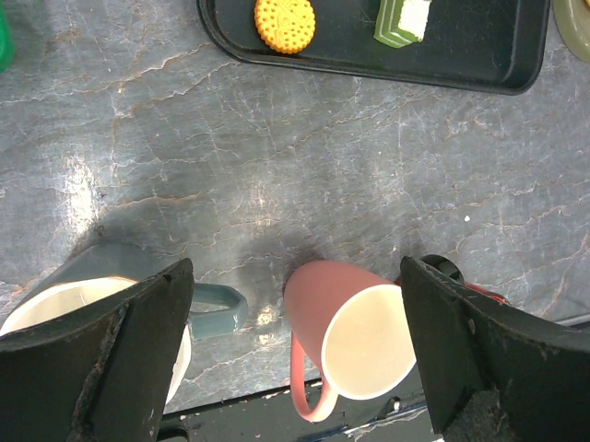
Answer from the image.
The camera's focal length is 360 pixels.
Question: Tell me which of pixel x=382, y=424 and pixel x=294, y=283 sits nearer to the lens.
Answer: Pixel x=294, y=283

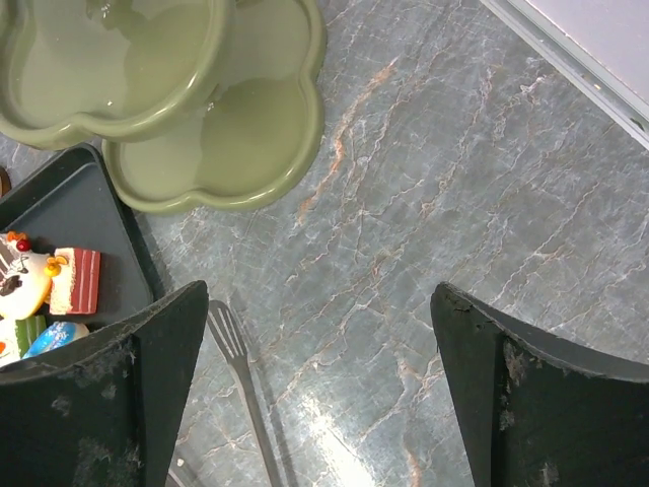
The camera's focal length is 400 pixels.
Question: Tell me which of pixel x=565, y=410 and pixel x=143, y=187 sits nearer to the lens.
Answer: Pixel x=565, y=410

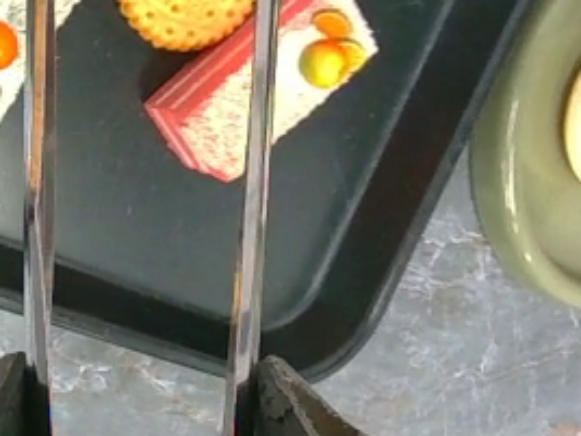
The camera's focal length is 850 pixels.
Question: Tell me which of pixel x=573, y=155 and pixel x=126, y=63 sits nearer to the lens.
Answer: Pixel x=126, y=63

